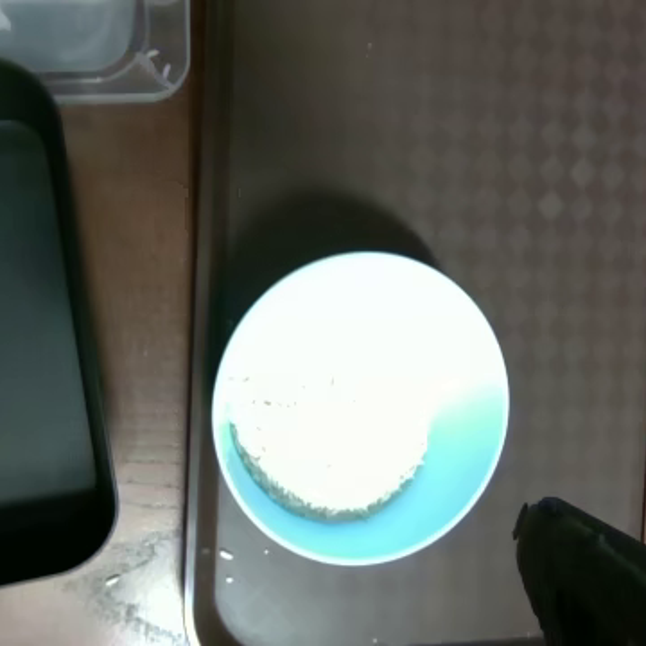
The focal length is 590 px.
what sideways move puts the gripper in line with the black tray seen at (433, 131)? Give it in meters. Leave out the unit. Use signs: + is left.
-0.090
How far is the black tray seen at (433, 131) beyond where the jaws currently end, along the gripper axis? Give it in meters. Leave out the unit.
0.218
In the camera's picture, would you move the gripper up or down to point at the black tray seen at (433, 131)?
up
